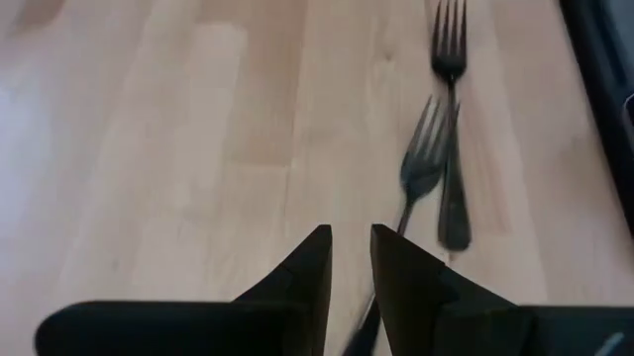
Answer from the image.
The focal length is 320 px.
Is the gripper going to be short of the dark fork at <448, 41> even after moving 0.3 metres in the direction it points? Yes or no?

no

tell me up or down in the wrist image to point at the dark fork at <448, 41>
Reply in plain English.

Move the hand up.

Measure the sideways offset of the dark fork at <448, 41> from the jaws. Use m. Reply in plain English.

Approximately 0.081 metres right.

